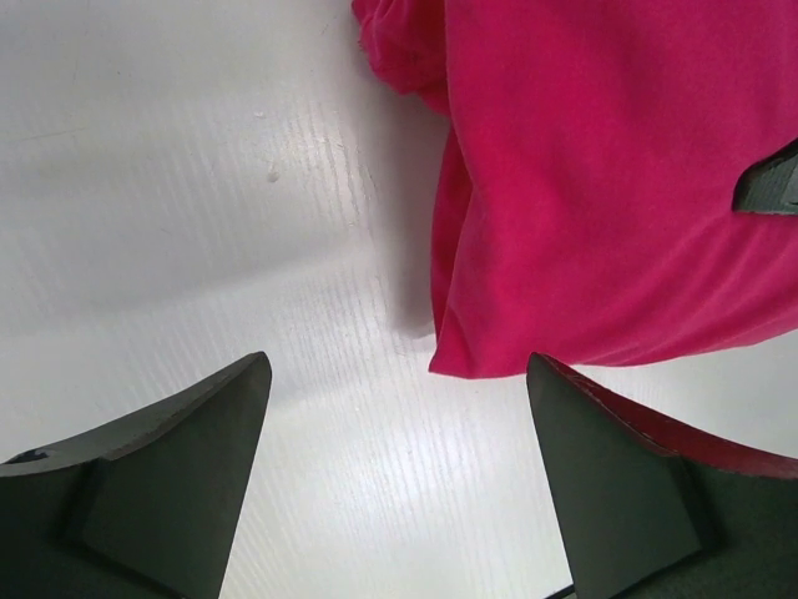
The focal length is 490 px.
- lateral move to align with the magenta cloth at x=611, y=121 (metres): right by 0.065
- end effector to the magenta cloth axial (metres): 0.056
